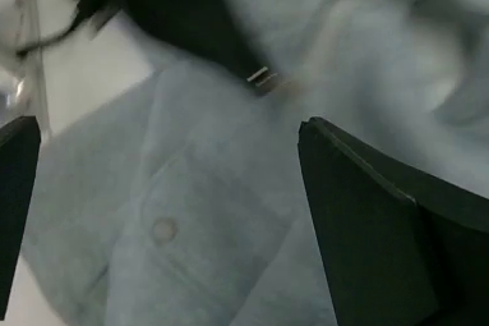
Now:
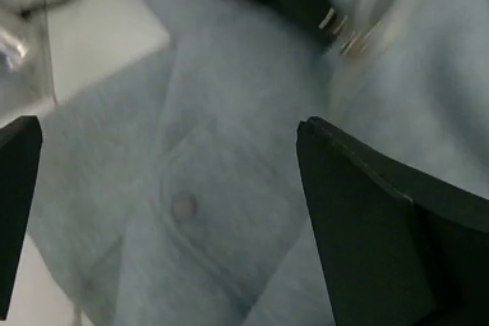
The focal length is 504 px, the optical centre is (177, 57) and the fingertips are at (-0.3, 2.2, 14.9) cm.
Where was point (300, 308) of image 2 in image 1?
[275, 318]
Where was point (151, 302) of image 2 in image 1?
[136, 320]
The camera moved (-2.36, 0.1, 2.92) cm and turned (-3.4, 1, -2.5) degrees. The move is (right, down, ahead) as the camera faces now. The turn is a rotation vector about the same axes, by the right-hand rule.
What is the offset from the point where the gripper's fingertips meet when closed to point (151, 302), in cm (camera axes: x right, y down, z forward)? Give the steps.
Same point in image 1: (136, 320)
Lens distortion: small
With the camera's turn undone = (136, 320) rotated by (3.4, -1, 2.5) degrees = (118, 281)
Disparity in x = 118 − 151 = -33 px
Pixels from centre = 118 − 177 = -59 px
Depth = (focal length × move right − pixels from centre × move ahead) ÷ disparity = (504 × (-2.36) − (-59) × 2.92) ÷ (-33) = (-1189.44 − (-172.28)) ÷ (-33) = -1017.16 ÷ (-33) = 30.8 cm
Right of the camera = (x − centre x) × depth ÷ focal length = (151 − 177) × 30.8 ÷ 504 = -1.6 cm
Down from the camera = (y − centre y) × depth ÷ focal length = (302 − 57) × 30.8 ÷ 504 = 15.0 cm
From the fingertips = (right, down, depth) − fingertips = (-1.6, 15.0, 30.8) − (-0.3, 2.2, 14.9) = (-1.3, 12.8, 15.9) cm
Would closing now pinch that exact spot? no
